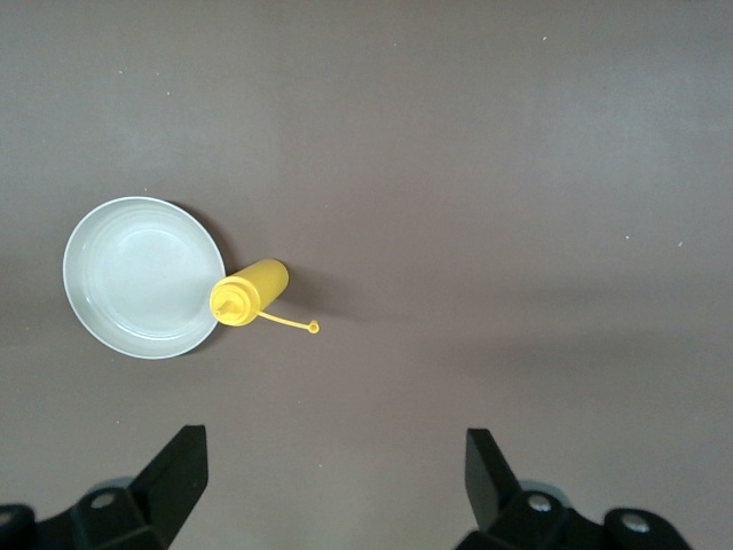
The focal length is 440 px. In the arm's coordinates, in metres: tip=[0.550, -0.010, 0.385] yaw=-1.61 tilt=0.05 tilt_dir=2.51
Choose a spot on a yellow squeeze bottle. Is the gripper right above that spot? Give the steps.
Yellow squeeze bottle: pixel (241, 297)
Going straight down, the gripper lands at: (366, 276)
Offset right in the image ~ -0.109 m
Offset up in the image ~ 0.005 m (measured parallel to the ground, though from here the point appears below the landing spot)
Image right, in the arm's axes = (cos(yaw), sin(yaw)) = (cos(-1.61), sin(-1.61)) = (-0.039, -0.999)
Image up, in the arm's axes = (-sin(yaw), cos(yaw)) = (0.999, -0.039)
Move = offset right * image right + offset up * image up = -0.109 * (-0.039, -0.999) + 0.005 * (0.999, -0.039) = (0.009, 0.109) m
Goal = tip + move = (0.550, -0.010) + (0.009, 0.109) = (0.559, 0.099) m
Distance to move = sqrt(0.009**2 + 0.109**2) = 0.109 m
Lined up (within 0.02 m)? 0.109 >= 0.02, so no
